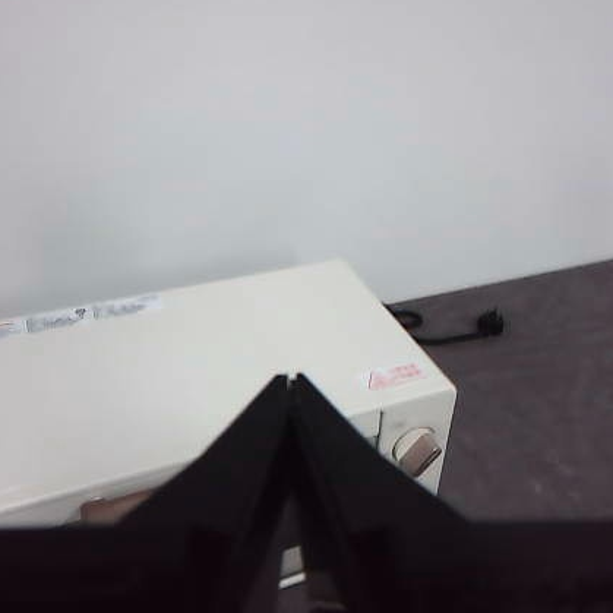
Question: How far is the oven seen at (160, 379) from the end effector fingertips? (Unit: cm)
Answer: Around 39.5 cm to the oven seen at (160, 379).

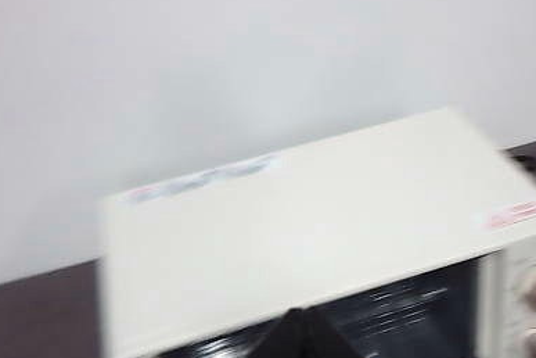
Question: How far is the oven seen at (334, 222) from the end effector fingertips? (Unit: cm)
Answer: Around 39.5 cm to the oven seen at (334, 222).

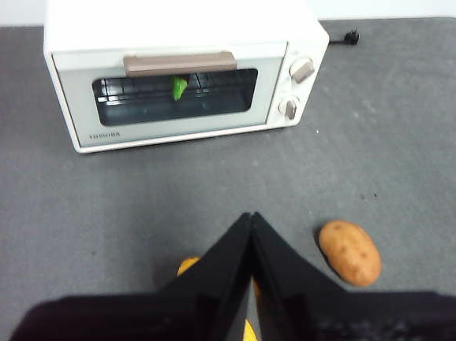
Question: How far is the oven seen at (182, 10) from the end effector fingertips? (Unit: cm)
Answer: Around 42.9 cm to the oven seen at (182, 10).

